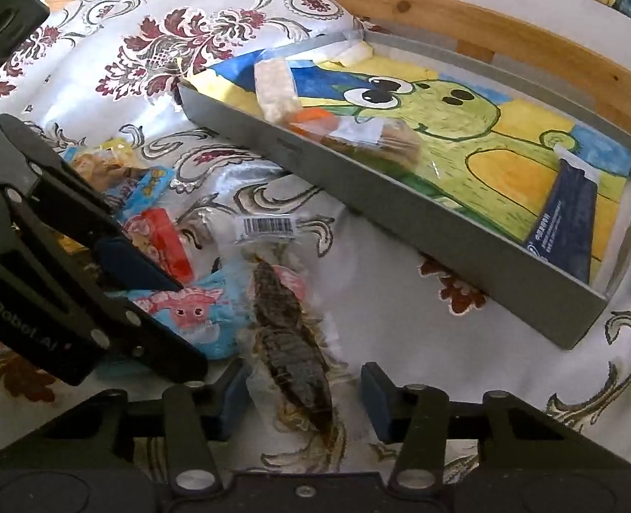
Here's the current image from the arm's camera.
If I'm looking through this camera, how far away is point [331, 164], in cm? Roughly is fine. 20 centimetres
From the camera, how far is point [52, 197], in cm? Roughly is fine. 14 centimetres
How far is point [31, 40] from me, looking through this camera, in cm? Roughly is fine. 31 centimetres
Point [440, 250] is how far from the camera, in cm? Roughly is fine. 17 centimetres
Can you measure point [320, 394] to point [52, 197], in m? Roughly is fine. 0.15 metres
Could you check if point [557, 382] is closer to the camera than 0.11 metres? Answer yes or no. No
